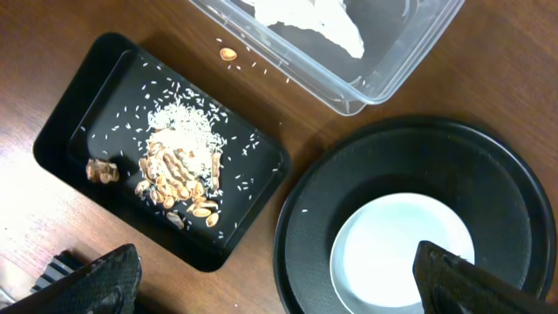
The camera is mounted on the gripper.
Is the black tray seen at column 119, row 68's width bigger than 0.1 m? Yes or no? -> Yes.
How long is the black tray seen at column 119, row 68 physically in m? Roughly is fine. Leave out the unit. -> 0.27
